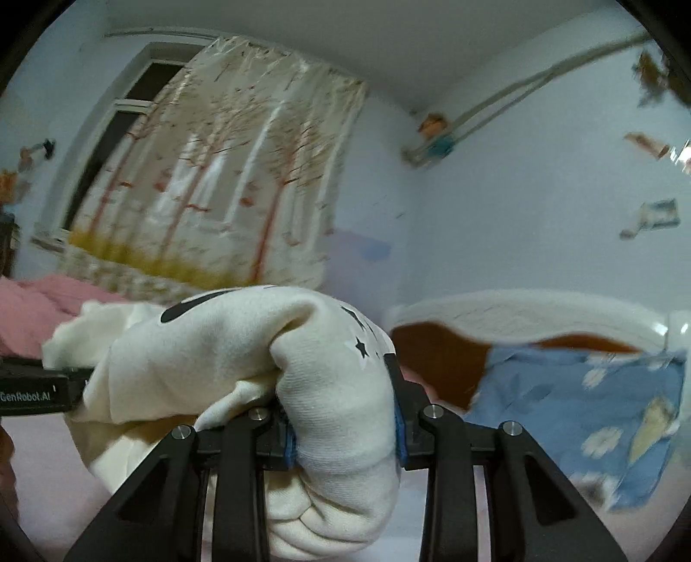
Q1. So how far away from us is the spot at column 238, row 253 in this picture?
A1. 111.4 centimeters

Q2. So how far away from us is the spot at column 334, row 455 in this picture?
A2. 7.0 centimeters

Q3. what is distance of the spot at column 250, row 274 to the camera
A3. 117.6 centimeters

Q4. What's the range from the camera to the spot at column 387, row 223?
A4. 157.8 centimeters

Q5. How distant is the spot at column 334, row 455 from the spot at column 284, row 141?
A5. 145.8 centimeters

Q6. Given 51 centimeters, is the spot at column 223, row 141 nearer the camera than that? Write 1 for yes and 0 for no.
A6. 0

